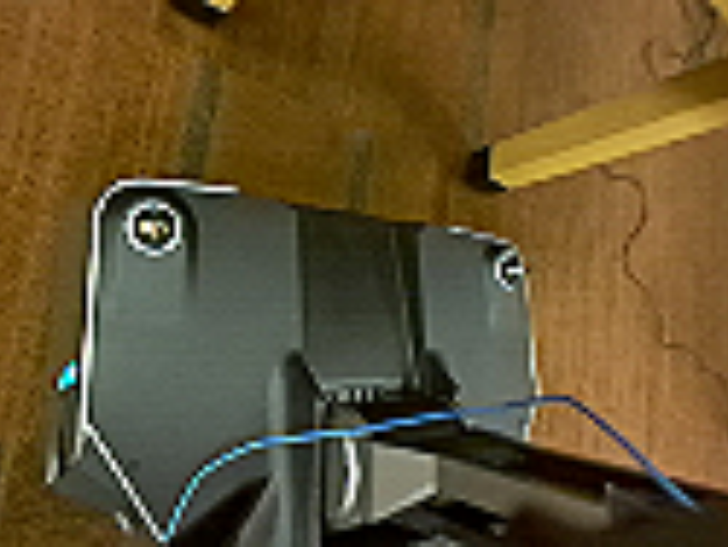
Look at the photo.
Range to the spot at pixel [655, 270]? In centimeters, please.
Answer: Approximately 164.9 cm.
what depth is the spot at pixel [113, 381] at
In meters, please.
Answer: Approximately 0.506 m.
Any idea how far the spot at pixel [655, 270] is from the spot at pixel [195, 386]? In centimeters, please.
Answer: Approximately 154.7 cm.
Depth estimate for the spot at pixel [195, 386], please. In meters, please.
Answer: Approximately 0.544 m.
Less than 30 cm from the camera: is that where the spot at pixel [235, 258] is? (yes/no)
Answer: No.
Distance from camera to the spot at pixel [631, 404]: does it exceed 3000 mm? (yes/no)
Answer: No.
